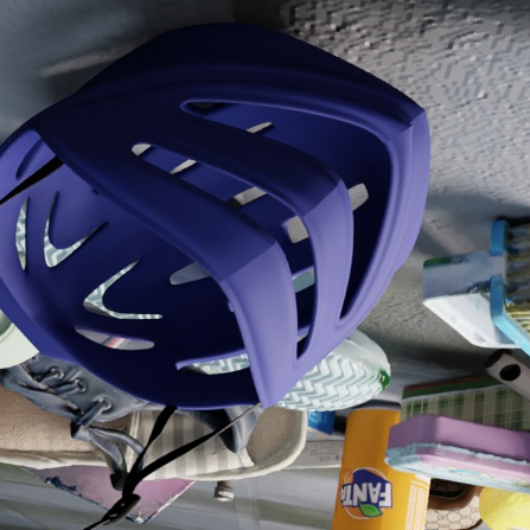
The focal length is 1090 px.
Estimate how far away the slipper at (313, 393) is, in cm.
59.1
